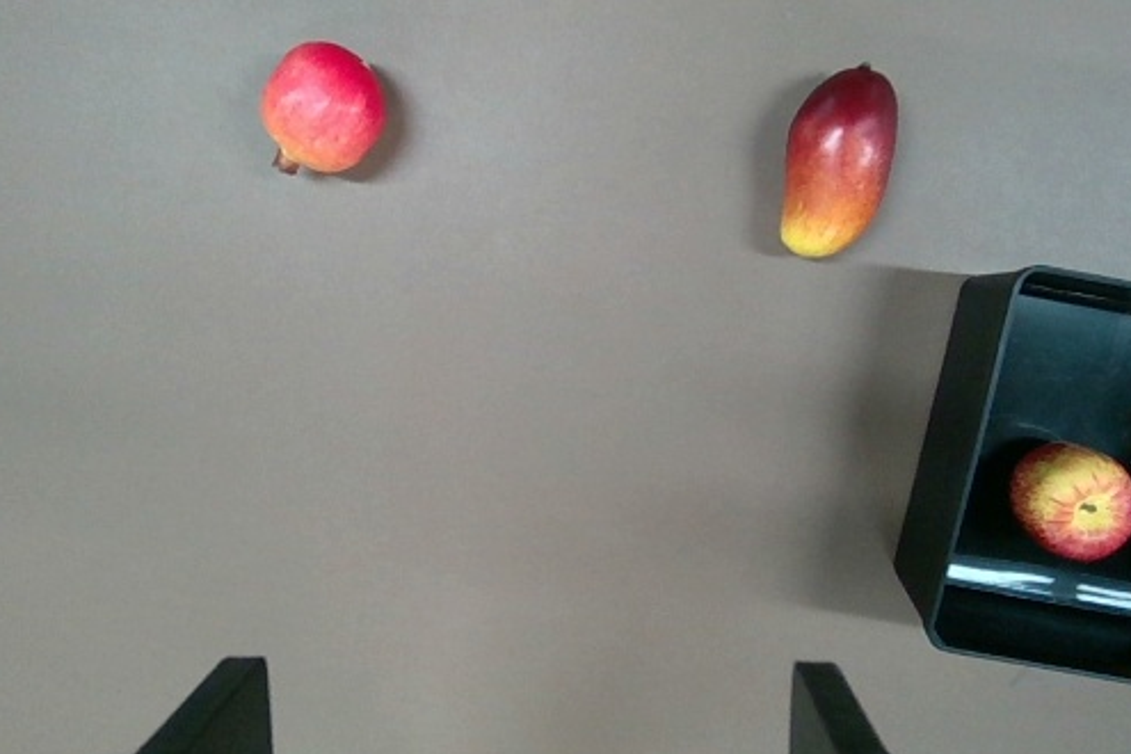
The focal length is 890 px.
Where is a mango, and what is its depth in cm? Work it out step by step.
Location: (839, 156)
Opposite edges: (825, 256), (851, 70)
Size in pixels = √((851 − 825)² + (256 − 70)²) = 188 px
Actual size ≈ 11.6 cm
Depth = focal length × actual size / size in pixels = 890 × 11.6 / 188 = 54.9 cm
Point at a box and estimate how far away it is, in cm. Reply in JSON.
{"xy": [942, 476], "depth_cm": 58.1}
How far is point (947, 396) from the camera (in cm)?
60.0
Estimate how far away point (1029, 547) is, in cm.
63.7
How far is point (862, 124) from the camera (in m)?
0.542
